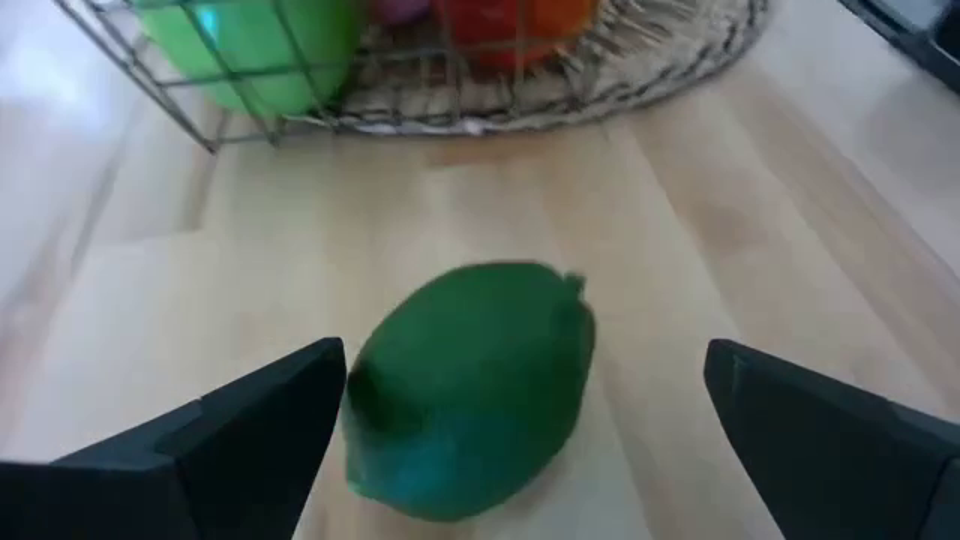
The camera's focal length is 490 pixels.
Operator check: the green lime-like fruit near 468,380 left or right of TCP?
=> The green lime-like fruit near 468,380? left.
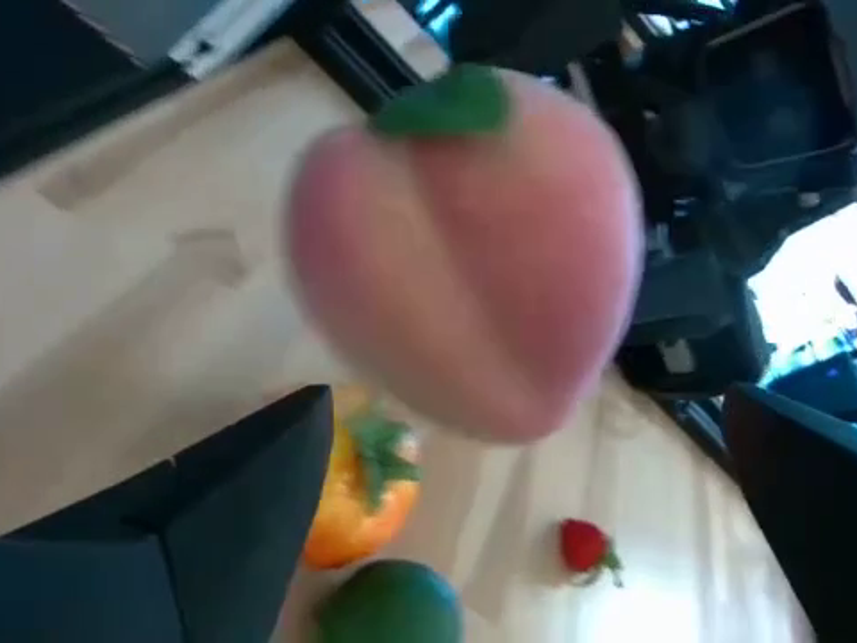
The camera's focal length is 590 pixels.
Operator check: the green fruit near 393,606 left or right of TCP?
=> The green fruit near 393,606? left.
